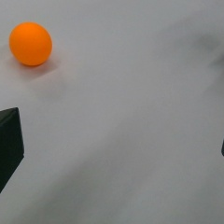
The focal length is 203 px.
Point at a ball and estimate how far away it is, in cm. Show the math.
Pixel: (30, 44)
Endpoints: (30, 22), (30, 66)
Size in pixels = 66 - 22 = 44 px
Real size ≈ 4.1 cm
Depth = focal length · real size / size in pixels = 203 · 4.1 / 44 = 18.9 cm
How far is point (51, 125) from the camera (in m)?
0.17
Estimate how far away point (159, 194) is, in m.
0.15
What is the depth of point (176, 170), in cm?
16.6
